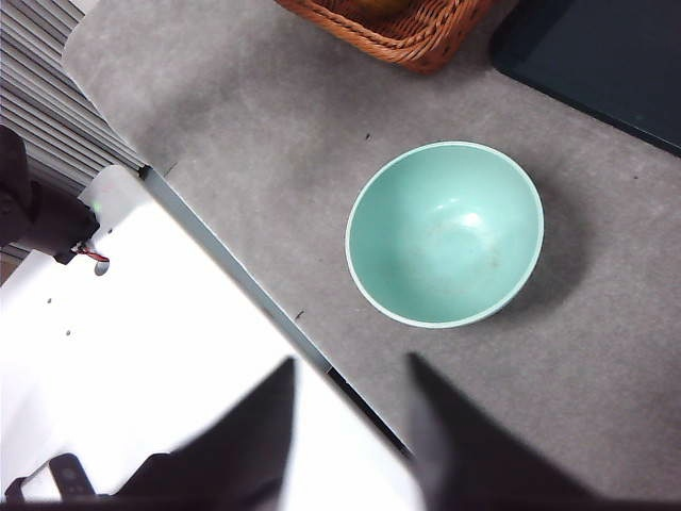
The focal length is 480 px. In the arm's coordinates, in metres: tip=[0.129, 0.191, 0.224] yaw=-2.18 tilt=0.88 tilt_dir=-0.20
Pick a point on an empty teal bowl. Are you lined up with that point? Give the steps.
Empty teal bowl: at (445, 234)
Spot straight below the gripper: (493, 427)
Gap right in the picture ≈ -0.017 m
Gap up in the picture ≈ 0.129 m
Picture right, in the arm's axes = (cos(yaw), sin(yaw)) = (cos(-2.18), sin(-2.18)) = (-0.572, -0.820)
Picture up, in the arm's axes = (-sin(yaw), cos(yaw)) = (0.820, -0.572)
Move = gap right * picture right + gap up * picture up = -0.017 * (-0.572, -0.820) + 0.129 * (0.820, -0.572) = (0.116, -0.060) m
Target = tip + move = (0.129, 0.191) + (0.116, -0.060) = (0.245, 0.131) m
Distance to move = sqrt(0.116^2 + (-0.060)^2) = 0.131 m
Lined up (within 0.02 m)? 0.131 >= 0.02, so no
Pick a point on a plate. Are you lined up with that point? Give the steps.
Plate: at (608, 54)
Spot straight below the gripper: (493, 427)
Gap right in the picture ≈ 0.107 m
Gap up in the picture ≈ 0.242 m
Picture right, in the arm's axes = (cos(yaw), sin(yaw)) = (cos(-2.18), sin(-2.18)) = (-0.572, -0.820)
Picture up, in the arm's axes = (-sin(yaw), cos(yaw)) = (0.820, -0.572)
Move = gap right * picture right + gap up * picture up = 0.107 * (-0.572, -0.820) + 0.242 * (0.820, -0.572) = (0.137, -0.226) m
Target = tip + move = (0.129, 0.191) + (0.137, -0.226) = (0.266, -0.035) m
Distance to move = sqrt(0.137^2 + (-0.226)^2) = 0.264 m
Lined up (within 0.02 m)? 0.264 >= 0.02, so no
